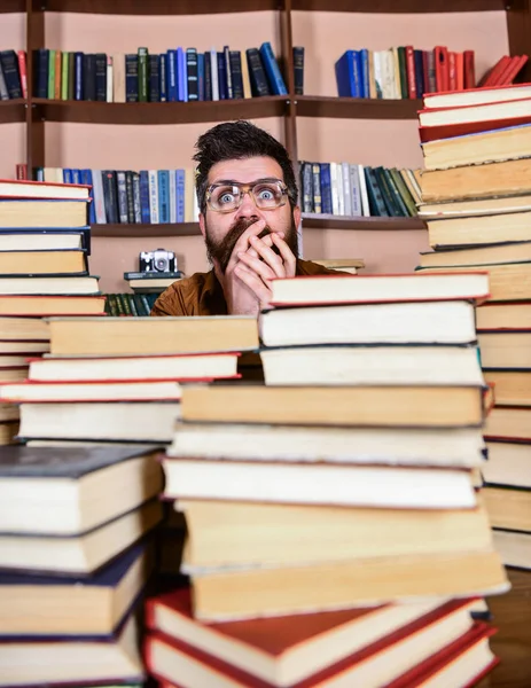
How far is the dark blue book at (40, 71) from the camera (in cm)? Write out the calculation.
Edges: (41, 49), (40, 98)
Real size ≈ 19.6 cm
Size in the image = √((41 − 40)² + (98 − 49)²) = 49 px
Focal length ≈ 610 px
Depth = focal length × real size / size in the image = 610 × 19.6 / 49 = 244.0 cm
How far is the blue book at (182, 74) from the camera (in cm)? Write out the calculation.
Edges: (181, 48), (182, 101)
Real size ≈ 22.1 cm
Size in the image = √((182 − 181)² + (101 − 48)²) = 53 px
Depth = focal length × real size / size in the image = 610 × 22.1 / 53 = 254.4 cm
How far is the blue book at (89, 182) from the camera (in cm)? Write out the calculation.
Edges: (85, 169), (91, 223)
Real size ≈ 22.4 cm
Size in the image = √((91 − 85)² + (223 − 169)²) = 54 px
Depth = focal length × real size / size in the image = 610 × 22.4 / 54 = 253.0 cm
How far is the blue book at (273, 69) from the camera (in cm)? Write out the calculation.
Edges: (263, 42), (281, 95)
Real size ≈ 23.0 cm
Size in the image = √((281 − 263)² + (95 − 42)²) = 56 px
Depth = focal length × real size / size in the image = 610 × 23.0 / 56 = 250.5 cm
